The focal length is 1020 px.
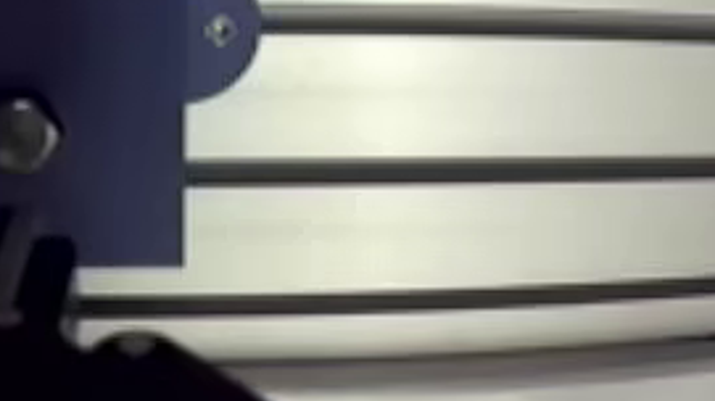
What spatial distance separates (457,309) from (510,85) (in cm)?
8.5

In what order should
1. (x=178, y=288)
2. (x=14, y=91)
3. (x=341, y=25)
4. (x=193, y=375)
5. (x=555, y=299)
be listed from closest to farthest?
1. (x=193, y=375)
2. (x=14, y=91)
3. (x=341, y=25)
4. (x=178, y=288)
5. (x=555, y=299)

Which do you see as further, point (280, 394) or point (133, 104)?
point (280, 394)

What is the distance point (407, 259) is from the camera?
0.33m

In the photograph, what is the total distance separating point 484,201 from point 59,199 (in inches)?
5.98

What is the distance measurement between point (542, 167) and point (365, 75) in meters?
0.07

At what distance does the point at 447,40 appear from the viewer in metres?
0.30

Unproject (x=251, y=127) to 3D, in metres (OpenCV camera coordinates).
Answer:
(-0.031, -0.022, 0.299)

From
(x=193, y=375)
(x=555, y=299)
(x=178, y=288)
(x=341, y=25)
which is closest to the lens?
(x=193, y=375)

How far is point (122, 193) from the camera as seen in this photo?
8.82 inches

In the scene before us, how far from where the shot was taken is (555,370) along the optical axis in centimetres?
36.2

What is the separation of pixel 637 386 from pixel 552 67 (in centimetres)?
13.3

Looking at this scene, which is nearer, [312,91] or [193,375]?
[193,375]

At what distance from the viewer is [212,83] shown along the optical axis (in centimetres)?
27.6

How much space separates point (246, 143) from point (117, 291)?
68 millimetres

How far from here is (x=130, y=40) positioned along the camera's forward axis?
207 millimetres

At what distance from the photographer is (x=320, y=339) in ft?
1.13

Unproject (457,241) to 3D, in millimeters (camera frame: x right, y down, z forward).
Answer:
(33, 13, 334)

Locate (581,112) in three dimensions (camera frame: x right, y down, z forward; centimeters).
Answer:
(7.2, -2.7, 31.7)

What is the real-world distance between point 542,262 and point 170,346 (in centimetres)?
23.2

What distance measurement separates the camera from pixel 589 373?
363 millimetres

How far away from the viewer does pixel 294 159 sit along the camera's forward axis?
314 millimetres

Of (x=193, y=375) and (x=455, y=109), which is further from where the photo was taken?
(x=455, y=109)
